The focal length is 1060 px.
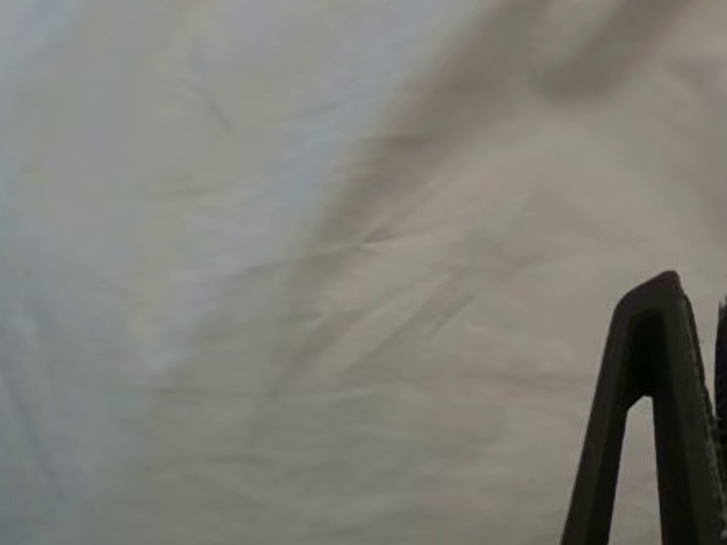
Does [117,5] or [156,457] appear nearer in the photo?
[156,457]

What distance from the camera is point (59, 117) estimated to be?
13.71 inches

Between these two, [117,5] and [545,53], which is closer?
[545,53]

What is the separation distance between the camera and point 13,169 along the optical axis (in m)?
0.347

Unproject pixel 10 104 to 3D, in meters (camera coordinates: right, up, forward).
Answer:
(-0.100, 0.049, 0.355)

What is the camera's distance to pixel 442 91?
1.009 feet

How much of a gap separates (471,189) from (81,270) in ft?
0.369

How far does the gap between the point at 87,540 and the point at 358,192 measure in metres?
0.124

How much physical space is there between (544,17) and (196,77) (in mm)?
104

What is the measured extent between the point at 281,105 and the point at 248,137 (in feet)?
0.042

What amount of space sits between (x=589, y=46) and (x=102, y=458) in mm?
182

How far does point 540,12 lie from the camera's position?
310mm

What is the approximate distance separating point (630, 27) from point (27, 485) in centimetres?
22.1

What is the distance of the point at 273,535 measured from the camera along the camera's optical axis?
30.2 cm

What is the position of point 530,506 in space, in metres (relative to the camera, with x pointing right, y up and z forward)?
(0.047, -0.066, 0.293)

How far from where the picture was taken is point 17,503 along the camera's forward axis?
334 millimetres

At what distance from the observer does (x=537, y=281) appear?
0.993 ft

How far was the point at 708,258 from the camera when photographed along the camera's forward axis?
0.992 feet

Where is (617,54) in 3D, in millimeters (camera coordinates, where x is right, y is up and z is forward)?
(77, 66, 318)

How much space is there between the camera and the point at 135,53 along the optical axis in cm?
35.0
